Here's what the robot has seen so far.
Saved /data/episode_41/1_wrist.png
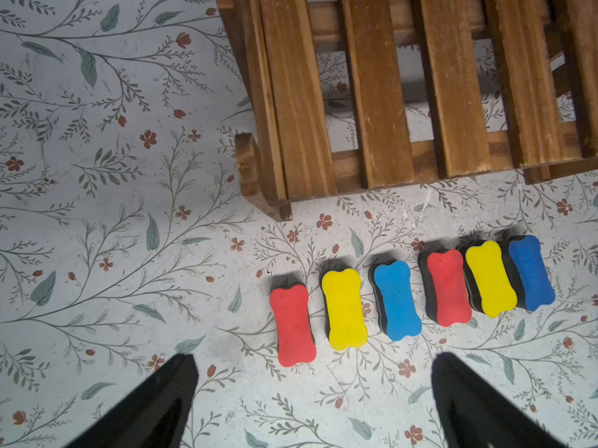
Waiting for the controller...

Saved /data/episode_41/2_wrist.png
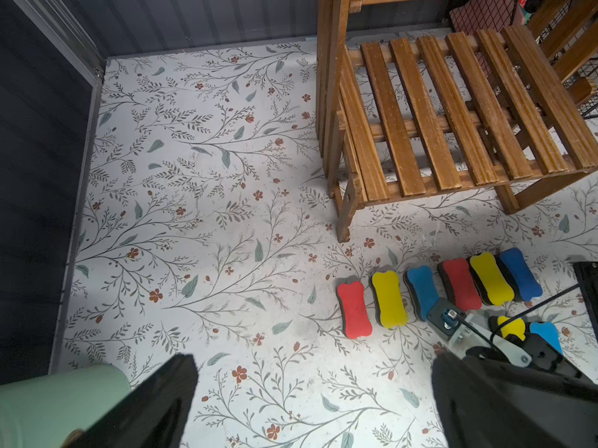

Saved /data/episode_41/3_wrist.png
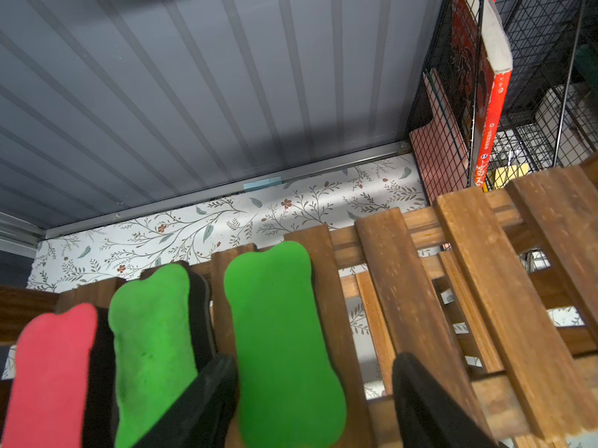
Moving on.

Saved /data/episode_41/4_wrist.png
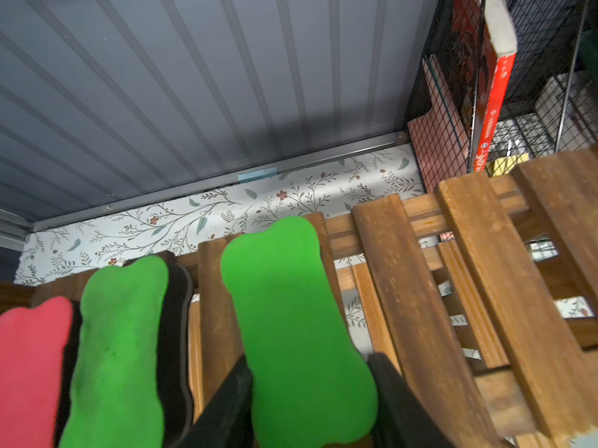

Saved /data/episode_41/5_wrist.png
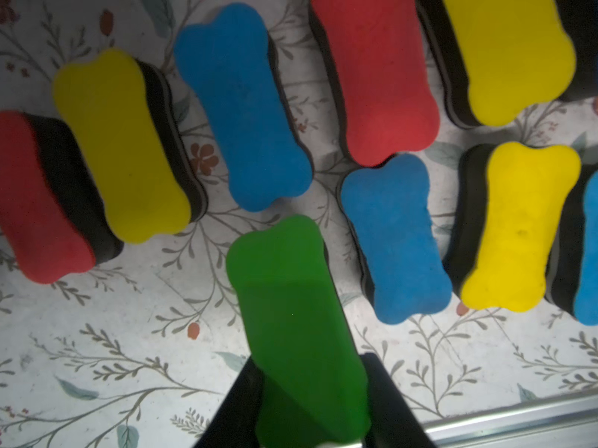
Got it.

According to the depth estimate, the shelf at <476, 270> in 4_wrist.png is 4.2 inches from the camera.
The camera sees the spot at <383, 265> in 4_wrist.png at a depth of 4.4 inches.
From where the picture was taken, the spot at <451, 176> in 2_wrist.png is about 10.2 inches away.
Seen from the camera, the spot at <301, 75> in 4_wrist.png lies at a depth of 13.6 inches.
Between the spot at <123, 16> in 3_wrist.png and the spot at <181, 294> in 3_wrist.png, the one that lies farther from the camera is the spot at <123, 16> in 3_wrist.png.
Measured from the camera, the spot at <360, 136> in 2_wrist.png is 10.8 inches away.
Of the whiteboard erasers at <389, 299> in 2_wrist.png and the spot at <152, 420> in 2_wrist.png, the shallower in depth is the spot at <152, 420> in 2_wrist.png.
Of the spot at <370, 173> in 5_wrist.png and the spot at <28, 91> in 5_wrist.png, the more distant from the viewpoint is the spot at <28, 91> in 5_wrist.png.
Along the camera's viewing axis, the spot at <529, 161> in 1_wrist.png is 4.7 inches out.
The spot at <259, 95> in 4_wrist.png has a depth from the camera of 14.3 inches.
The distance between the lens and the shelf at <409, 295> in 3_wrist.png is 4.5 inches.
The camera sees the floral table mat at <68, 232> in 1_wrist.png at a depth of 10.0 inches.
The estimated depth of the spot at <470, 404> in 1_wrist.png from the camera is 2.8 inches.
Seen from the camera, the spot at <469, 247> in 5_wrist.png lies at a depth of 4.3 inches.
